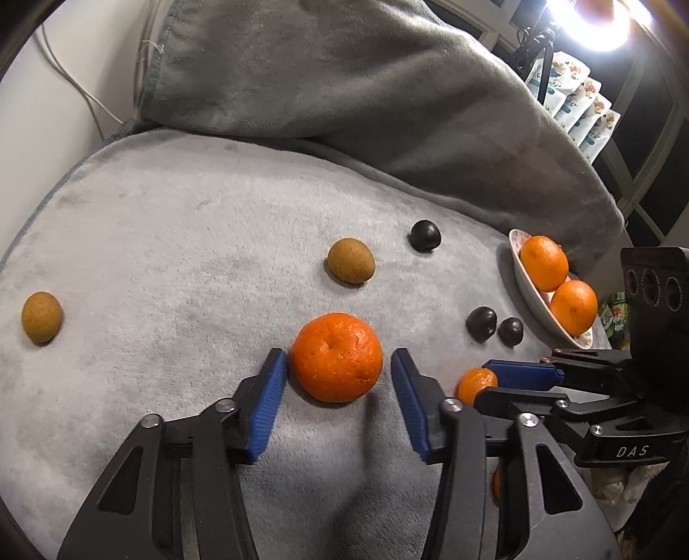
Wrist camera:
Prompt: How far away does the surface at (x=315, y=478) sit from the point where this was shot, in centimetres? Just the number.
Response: 8.9

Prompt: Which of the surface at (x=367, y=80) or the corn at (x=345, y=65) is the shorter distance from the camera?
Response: Not visible

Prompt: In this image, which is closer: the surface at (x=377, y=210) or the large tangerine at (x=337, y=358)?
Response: large tangerine at (x=337, y=358)

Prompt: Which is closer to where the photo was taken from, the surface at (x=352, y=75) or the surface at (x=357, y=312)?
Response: surface at (x=357, y=312)

